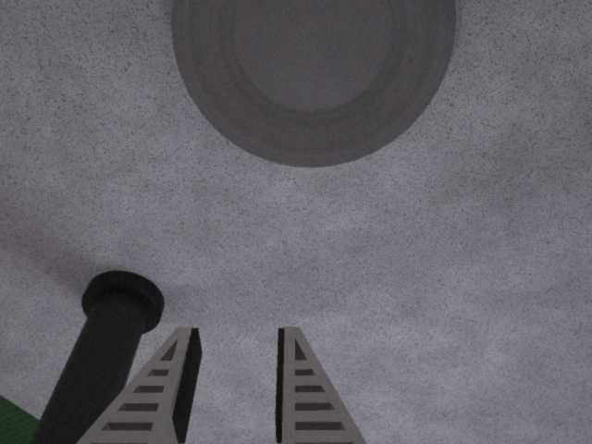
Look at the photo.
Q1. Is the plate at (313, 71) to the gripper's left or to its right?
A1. right

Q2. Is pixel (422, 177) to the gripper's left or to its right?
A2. right

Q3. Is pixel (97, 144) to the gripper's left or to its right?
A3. left

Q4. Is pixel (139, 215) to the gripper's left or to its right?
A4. left

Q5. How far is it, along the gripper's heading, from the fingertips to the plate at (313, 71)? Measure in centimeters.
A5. 31.3

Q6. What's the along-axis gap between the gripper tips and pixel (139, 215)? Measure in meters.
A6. 0.322

